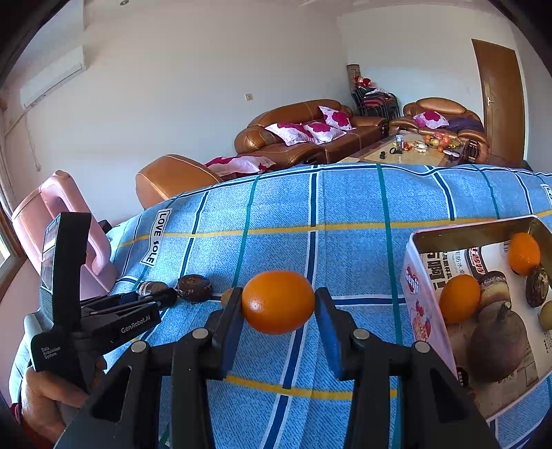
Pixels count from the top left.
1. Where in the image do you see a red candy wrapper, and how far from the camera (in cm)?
I'd need a view that shows the red candy wrapper, and this one doesn't.
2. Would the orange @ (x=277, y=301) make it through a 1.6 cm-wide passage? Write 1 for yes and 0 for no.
0
